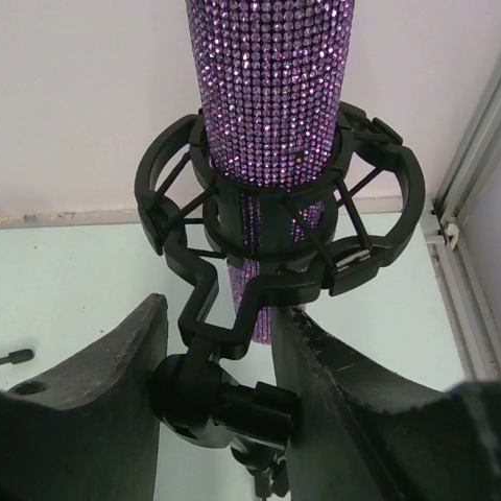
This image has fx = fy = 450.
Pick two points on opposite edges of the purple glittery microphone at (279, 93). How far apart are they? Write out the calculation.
Physical span: about 3.7 cm
Edges: (200, 93), (339, 93)
Span in the image = 339 - 200 = 139 px
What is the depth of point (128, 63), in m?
0.398
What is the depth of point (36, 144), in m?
0.478
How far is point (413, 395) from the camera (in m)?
0.069
